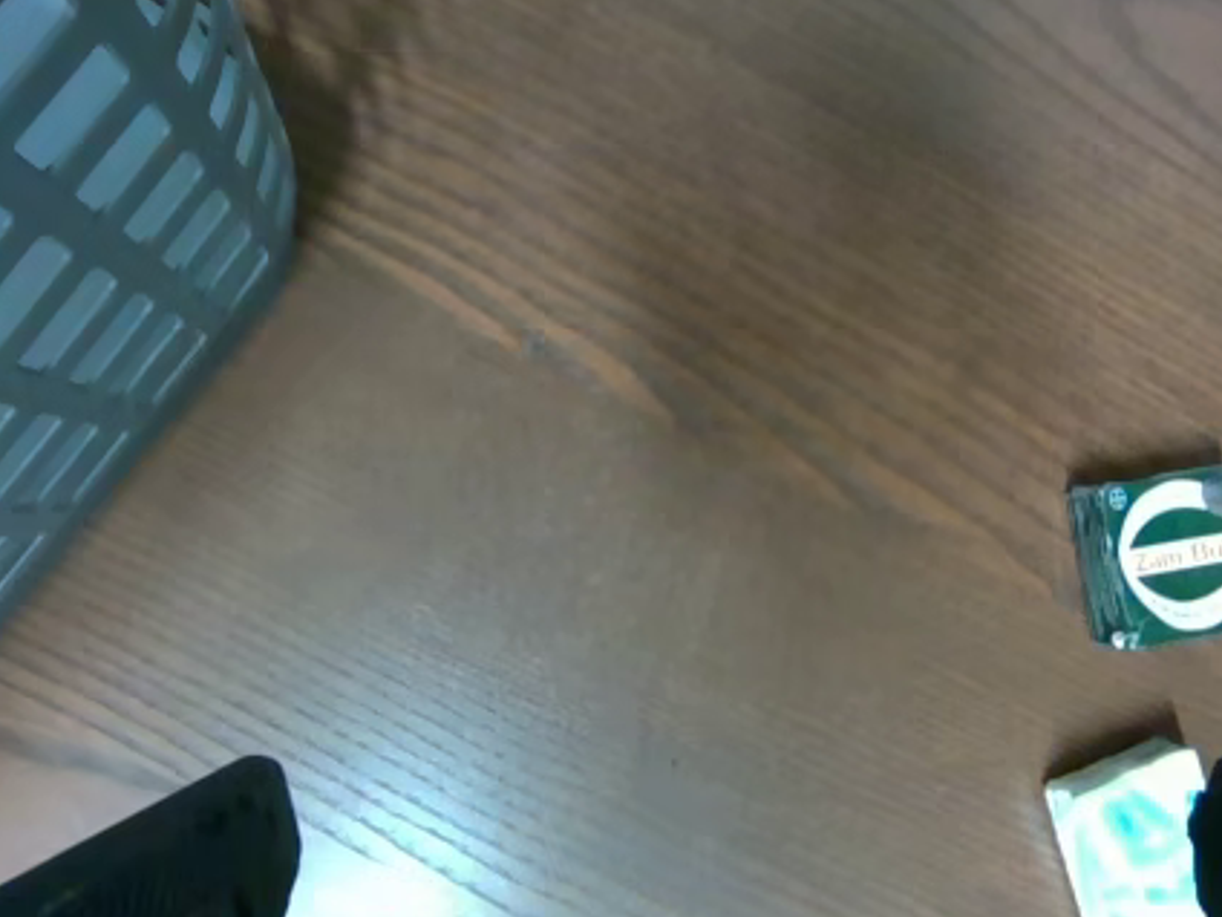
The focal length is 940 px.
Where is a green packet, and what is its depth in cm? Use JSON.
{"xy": [1168, 549], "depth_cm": 34.4}
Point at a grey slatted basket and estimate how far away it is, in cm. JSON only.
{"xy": [53, 160], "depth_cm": 18.2}
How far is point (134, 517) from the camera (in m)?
0.314
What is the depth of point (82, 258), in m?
0.211
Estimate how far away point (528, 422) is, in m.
0.338
